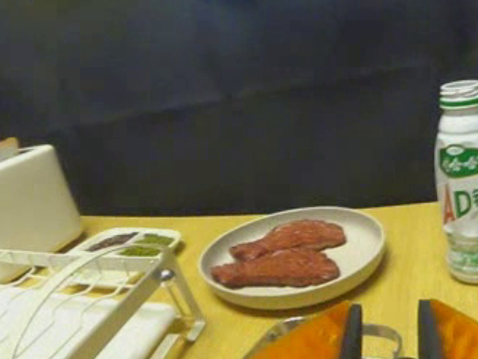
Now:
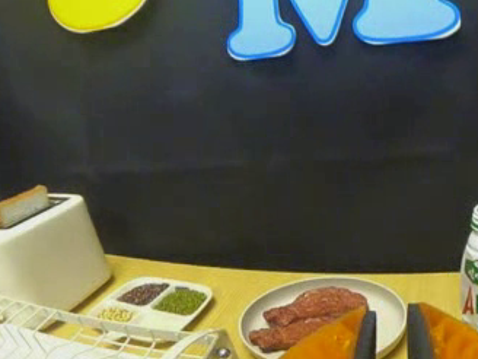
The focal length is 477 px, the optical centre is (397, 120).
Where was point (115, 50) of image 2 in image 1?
[85, 2]
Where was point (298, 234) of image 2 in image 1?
[273, 172]
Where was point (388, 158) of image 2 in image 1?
[361, 79]
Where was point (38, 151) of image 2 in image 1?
[16, 113]
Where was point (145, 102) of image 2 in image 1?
[115, 49]
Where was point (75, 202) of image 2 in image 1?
[43, 150]
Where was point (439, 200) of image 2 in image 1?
[420, 122]
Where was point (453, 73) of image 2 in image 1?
out of view
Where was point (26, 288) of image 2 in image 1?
out of view
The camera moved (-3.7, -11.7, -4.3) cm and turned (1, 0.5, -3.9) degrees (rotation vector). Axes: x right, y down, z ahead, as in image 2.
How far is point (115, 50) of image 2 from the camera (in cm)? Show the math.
Same point in image 1: (85, 2)
Lens distortion: too large to triangulate
Estimated depth: about 69.6 cm
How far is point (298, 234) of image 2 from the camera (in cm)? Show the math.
Same point in image 1: (273, 172)
Lens distortion: too large to triangulate
Estimated depth: about 71.0 cm
